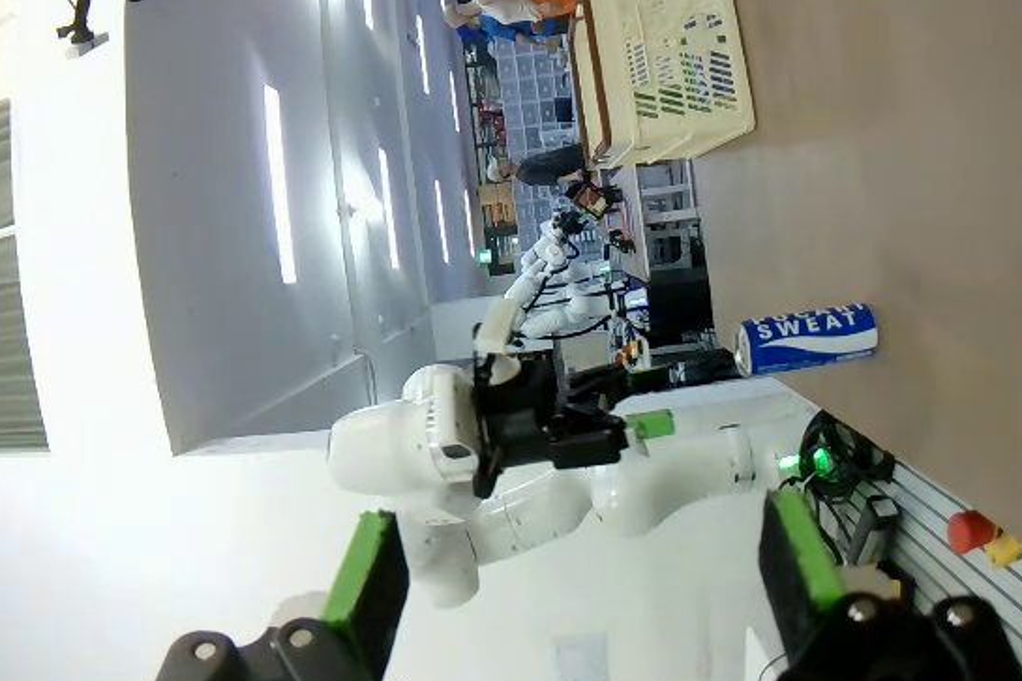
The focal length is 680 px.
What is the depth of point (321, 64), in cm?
422.5
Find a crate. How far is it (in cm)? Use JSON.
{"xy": [657, 45], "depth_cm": 80.5}
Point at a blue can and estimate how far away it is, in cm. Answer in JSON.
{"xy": [786, 342], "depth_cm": 55.8}
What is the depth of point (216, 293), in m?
2.79
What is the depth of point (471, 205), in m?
5.65
